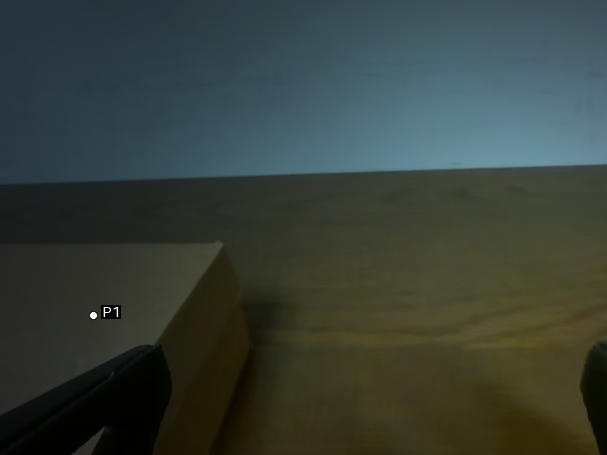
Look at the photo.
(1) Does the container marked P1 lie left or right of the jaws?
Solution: Left
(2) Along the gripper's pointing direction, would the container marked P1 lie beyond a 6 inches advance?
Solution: Nope
